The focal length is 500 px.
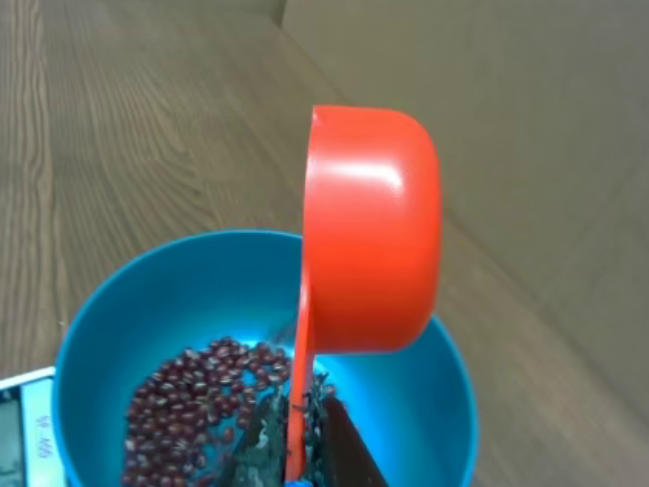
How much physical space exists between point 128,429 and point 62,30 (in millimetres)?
623

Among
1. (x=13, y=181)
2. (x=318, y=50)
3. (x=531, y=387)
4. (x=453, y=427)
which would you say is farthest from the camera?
(x=318, y=50)

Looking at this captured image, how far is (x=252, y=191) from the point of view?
1.558ft

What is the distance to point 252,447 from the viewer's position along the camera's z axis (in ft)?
0.229

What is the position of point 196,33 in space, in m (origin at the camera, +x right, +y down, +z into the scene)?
(-0.199, -0.327, 0.767)

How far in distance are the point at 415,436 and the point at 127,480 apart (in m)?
0.130

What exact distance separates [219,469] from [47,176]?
0.312 m

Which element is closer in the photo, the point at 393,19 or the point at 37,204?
the point at 37,204

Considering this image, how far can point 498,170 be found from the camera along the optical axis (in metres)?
0.475

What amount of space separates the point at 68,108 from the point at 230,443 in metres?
0.420

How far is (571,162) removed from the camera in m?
0.407

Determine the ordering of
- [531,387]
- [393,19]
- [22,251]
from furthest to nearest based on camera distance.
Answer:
[393,19]
[531,387]
[22,251]

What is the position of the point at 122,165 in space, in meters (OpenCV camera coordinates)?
(-0.187, -0.072, 0.457)

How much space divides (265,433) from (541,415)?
1.103 feet

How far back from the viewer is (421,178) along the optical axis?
0.333ft

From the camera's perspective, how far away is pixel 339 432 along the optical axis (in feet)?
0.248

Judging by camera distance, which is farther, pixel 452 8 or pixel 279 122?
pixel 279 122

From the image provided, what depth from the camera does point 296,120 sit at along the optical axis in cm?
61.4

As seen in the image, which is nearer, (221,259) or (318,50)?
(221,259)

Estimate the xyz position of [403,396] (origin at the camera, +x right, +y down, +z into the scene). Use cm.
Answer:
(4.0, 7.8, 25.6)

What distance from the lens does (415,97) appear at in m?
0.575

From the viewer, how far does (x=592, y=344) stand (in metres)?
0.407

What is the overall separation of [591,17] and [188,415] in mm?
395
